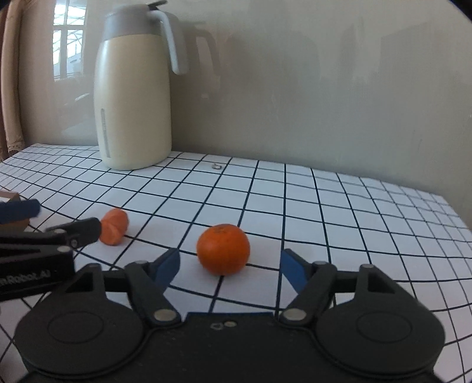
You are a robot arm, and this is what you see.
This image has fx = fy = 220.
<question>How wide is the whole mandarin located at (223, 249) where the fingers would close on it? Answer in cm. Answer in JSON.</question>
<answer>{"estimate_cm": 4.1}</answer>
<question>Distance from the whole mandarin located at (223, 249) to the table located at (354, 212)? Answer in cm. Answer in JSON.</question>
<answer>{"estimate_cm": 20.2}</answer>
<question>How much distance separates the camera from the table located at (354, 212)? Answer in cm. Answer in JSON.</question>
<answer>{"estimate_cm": 26.3}</answer>
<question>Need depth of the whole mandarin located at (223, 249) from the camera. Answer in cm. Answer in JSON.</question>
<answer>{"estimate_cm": 15.5}</answer>
